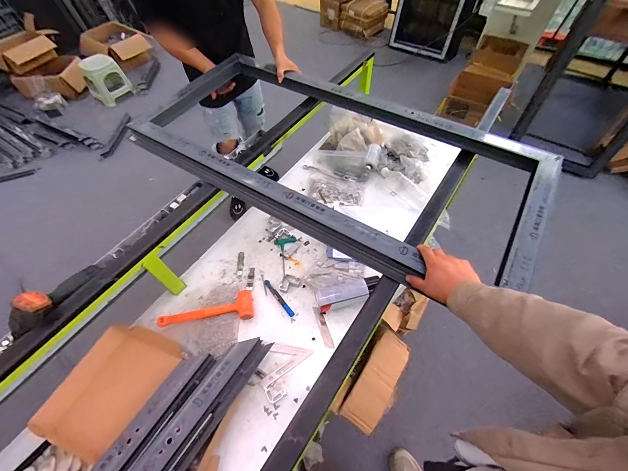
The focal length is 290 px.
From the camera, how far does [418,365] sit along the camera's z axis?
1283mm

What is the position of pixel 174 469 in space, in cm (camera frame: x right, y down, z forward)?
(-28.0, 47.1, 59.2)

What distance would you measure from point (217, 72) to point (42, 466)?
1.28 meters

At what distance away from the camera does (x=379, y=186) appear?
3.843ft

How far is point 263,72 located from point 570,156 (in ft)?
7.52

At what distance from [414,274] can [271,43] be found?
994 mm

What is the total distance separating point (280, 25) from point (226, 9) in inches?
7.62

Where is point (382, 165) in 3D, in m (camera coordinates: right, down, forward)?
(0.278, -0.284, 1.191)

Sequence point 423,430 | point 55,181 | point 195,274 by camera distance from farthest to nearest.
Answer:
point 55,181, point 423,430, point 195,274

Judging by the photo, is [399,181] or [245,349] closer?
[245,349]

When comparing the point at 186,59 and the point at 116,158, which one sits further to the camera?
the point at 116,158

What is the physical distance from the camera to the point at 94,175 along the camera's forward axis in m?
2.09

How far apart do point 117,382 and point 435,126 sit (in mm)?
1097

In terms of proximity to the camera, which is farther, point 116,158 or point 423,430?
point 116,158

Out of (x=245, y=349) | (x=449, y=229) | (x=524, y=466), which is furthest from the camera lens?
(x=449, y=229)

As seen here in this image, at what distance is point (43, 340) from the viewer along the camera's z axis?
0.62 metres

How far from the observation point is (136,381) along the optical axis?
71.5 cm

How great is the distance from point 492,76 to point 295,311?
8.229 feet

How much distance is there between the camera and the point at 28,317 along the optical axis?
622mm

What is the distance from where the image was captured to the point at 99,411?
65.6 centimetres

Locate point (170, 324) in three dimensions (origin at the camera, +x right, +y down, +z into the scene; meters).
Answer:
(-0.411, 0.257, 0.847)

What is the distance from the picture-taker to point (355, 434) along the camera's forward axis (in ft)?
3.99

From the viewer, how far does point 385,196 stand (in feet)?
3.70
